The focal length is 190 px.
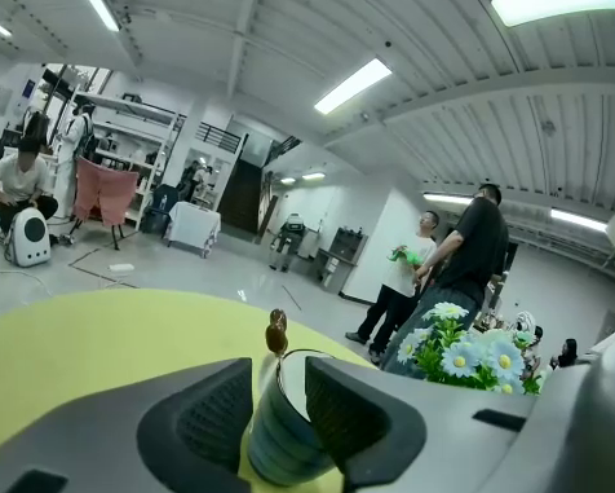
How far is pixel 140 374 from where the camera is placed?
5.04 inches

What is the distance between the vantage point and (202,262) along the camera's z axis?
8.445ft

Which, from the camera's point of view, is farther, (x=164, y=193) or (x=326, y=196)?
(x=326, y=196)

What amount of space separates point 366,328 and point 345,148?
12.398ft

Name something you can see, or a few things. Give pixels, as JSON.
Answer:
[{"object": "cup", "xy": [281, 434]}, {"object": "spoon", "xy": [275, 331]}]

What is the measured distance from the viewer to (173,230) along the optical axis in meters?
2.397

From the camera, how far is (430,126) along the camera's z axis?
8.103 feet

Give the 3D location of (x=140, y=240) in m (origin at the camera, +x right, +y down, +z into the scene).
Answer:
(-2.372, -0.143, 2.223)

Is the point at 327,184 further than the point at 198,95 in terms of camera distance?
Yes

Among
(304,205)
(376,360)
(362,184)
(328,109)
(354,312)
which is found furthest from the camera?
(304,205)

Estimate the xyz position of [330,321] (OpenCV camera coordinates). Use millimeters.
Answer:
(320, 1008, 2534)

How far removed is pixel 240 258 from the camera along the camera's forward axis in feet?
11.905

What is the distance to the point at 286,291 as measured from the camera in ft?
9.597

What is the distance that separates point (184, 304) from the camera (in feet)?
0.929

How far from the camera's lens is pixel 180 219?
7.933ft

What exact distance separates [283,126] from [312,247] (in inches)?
120.20

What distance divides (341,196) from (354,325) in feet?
11.402

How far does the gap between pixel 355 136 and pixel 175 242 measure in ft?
11.976
